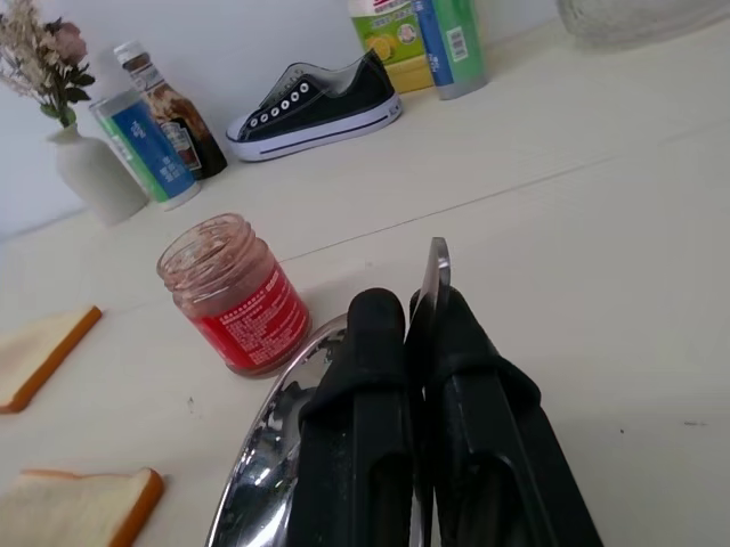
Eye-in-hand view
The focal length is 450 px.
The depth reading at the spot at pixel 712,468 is 5.4 inches.
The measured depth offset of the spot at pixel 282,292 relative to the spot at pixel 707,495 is 4.4 inches.
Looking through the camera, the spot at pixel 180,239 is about 9.8 inches away.
